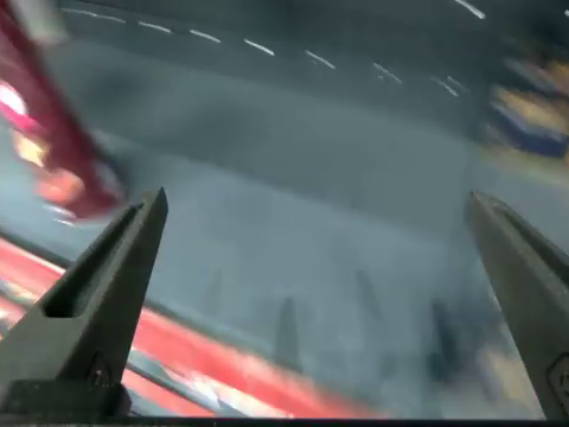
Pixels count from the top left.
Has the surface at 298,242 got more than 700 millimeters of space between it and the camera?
No.
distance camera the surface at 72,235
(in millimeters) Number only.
344
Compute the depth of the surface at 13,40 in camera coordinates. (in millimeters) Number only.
233
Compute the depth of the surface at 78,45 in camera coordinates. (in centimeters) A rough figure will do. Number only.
55
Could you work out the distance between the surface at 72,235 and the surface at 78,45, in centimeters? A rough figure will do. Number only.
35
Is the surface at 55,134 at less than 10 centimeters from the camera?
No.
